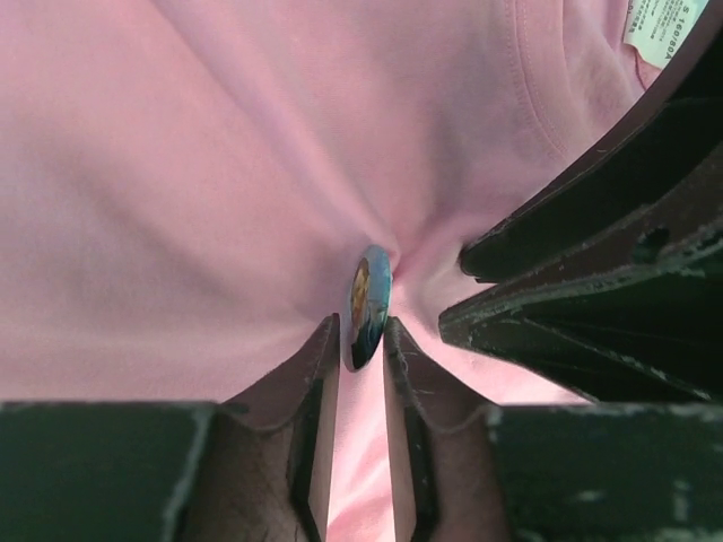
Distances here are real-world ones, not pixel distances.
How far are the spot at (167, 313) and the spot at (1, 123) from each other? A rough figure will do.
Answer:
about 69 millimetres
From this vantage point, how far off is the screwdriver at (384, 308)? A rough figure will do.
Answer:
not in view
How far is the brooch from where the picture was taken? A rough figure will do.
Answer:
about 142 millimetres
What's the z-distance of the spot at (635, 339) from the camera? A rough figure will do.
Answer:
about 114 millimetres
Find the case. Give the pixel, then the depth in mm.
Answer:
not in this picture
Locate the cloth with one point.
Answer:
(203, 192)
